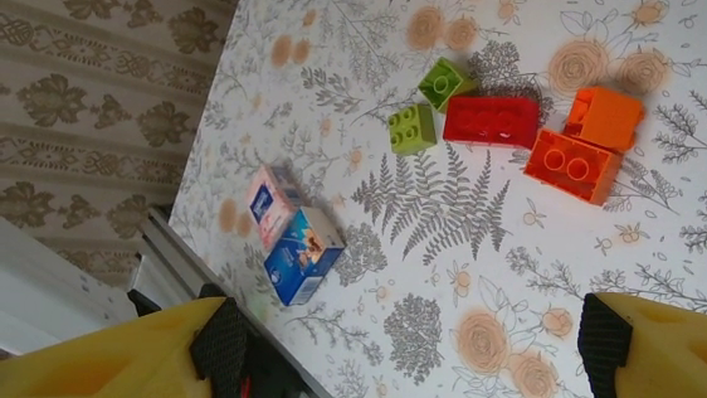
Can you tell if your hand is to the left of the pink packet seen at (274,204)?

no

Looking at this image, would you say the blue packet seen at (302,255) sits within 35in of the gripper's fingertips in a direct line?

yes

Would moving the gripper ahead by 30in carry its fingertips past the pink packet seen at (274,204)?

yes

